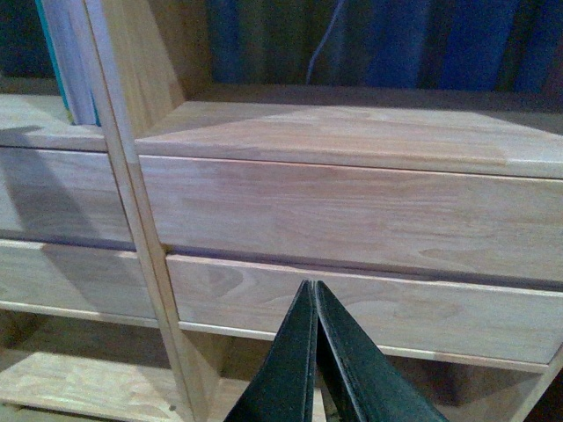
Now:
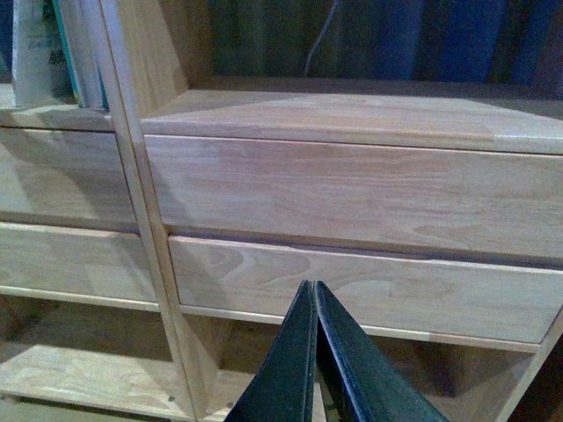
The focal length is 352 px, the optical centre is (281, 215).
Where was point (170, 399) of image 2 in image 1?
[171, 408]
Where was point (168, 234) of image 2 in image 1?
[166, 253]
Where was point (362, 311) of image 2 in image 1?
[366, 330]
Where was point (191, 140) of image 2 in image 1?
[187, 161]
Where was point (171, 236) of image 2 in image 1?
[168, 255]
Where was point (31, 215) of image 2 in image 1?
[25, 233]
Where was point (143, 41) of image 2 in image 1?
[136, 57]
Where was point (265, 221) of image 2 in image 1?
[265, 243]
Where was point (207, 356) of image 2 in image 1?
[207, 366]
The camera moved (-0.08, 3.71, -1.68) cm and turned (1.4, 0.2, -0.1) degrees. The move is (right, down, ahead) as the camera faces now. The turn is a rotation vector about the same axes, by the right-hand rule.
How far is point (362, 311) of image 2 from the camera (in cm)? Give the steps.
Match in image 1: (366, 330)
Lens distortion: small
Without the rotation = (366, 330) rotated by (-1.4, -0.2, 0.1) degrees = (365, 340)
Parallax in y = 340 − 311 = 29 px
Pixels from centre = 340 − 215 = 125 px
Depth = (focal length × move down − pixels from centre × move ahead) / parallax = (352 × 3.71 − 125 × (-1.68)) / 29 = (1305.92 − (-210)) / 29 = 1515.92 / 29 = 52.3 cm
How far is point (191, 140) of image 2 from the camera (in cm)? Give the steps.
Match in image 1: (187, 161)
Lens distortion: small
Without the rotation = (187, 161) rotated by (-1.4, -0.2, 0.1) degrees = (186, 170)
Parallax in y = 170 − 140 = 30 px
Pixels from centre = 170 − 215 = -45 px
Depth = (focal length × move down − pixels from centre × move ahead) / parallax = (352 × 3.71 − (-45) × (-1.68)) / 30 = (1305.92 − 75.6) / 30 = 1230.32 / 30 = 41.0 cm
